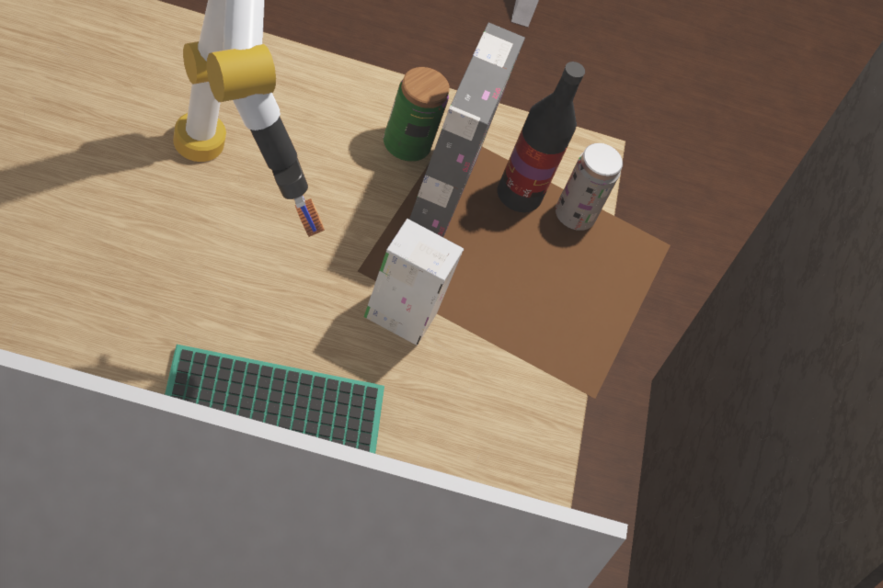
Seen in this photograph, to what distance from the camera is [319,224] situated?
1.936 metres

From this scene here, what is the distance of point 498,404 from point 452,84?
55.73 inches

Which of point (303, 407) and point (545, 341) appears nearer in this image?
point (303, 407)

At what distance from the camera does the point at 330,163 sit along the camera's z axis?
2373mm

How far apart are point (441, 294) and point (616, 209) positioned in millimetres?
1288

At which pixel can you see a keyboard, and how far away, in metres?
(280, 395), 2.102 metres

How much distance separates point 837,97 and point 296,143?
1828 mm

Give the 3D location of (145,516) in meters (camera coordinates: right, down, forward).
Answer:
(-0.395, 0.298, 2.007)

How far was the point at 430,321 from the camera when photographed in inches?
86.81

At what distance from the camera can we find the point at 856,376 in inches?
78.57

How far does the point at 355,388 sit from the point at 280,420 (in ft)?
0.403

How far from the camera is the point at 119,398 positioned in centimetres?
176.6

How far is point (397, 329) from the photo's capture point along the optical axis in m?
2.212

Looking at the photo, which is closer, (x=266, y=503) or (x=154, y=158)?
(x=266, y=503)

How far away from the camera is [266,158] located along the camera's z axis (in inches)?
73.28

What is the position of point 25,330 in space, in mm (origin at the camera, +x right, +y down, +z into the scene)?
(-578, 50, 2086)

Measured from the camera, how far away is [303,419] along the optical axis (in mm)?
2091
